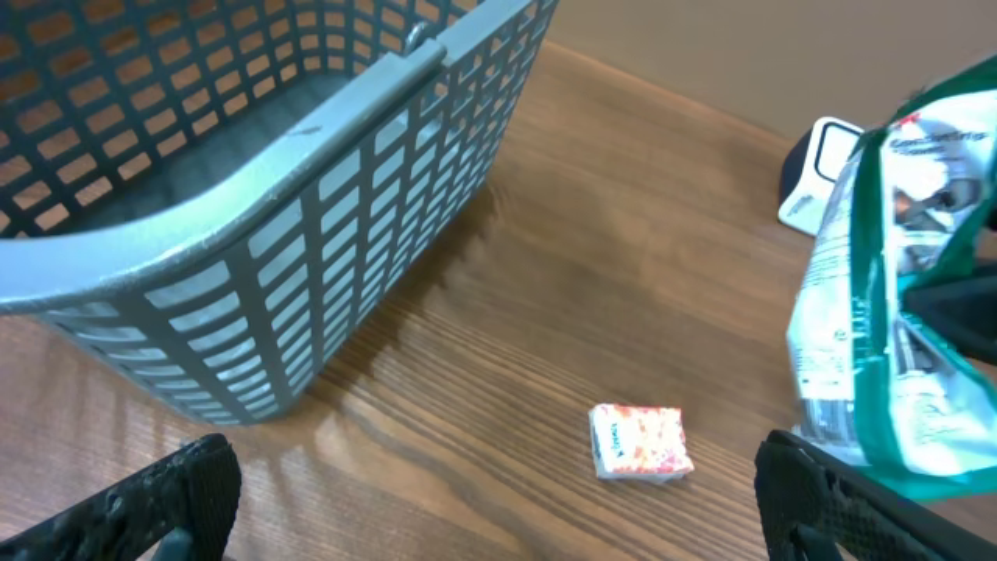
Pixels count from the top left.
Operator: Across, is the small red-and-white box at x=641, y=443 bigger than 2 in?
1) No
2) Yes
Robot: 2)
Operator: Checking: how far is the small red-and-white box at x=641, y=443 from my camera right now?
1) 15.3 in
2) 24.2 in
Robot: 1)
